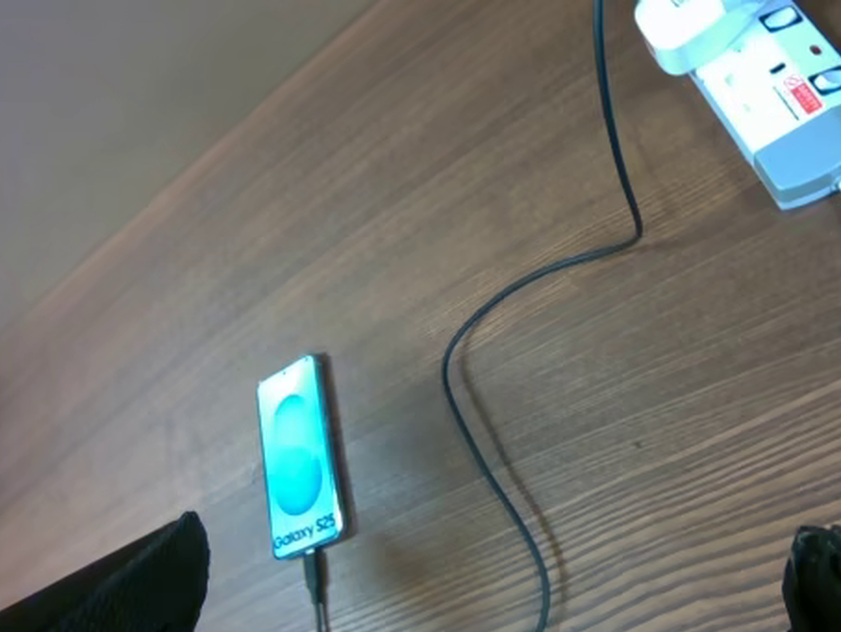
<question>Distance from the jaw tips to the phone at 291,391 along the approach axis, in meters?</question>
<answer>0.342</answer>
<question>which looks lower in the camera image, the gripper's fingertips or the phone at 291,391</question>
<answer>the gripper's fingertips</answer>
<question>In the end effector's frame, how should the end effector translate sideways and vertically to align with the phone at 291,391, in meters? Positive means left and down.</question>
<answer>(+0.167, +0.170)</answer>
